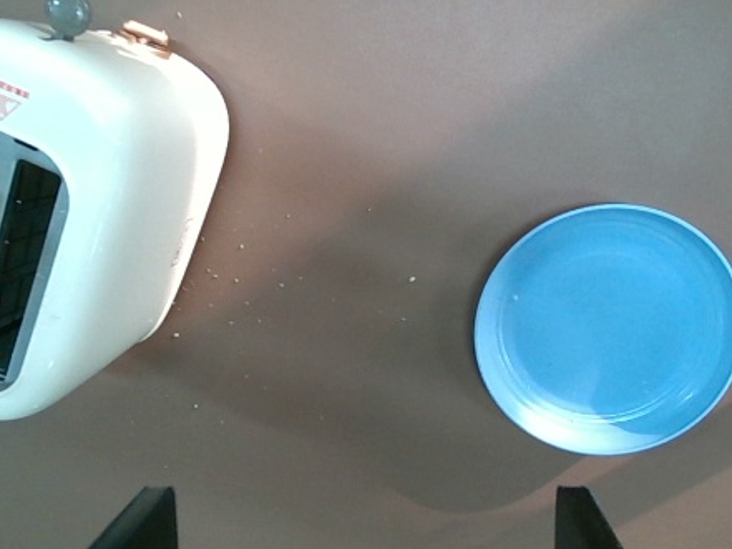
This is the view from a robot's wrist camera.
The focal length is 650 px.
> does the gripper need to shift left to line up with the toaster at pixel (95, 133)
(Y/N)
Y
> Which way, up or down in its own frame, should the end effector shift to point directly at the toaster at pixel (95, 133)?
up
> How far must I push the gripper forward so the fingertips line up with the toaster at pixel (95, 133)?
168mm
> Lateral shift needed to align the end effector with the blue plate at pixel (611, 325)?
right by 167mm
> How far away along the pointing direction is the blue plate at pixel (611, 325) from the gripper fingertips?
334mm
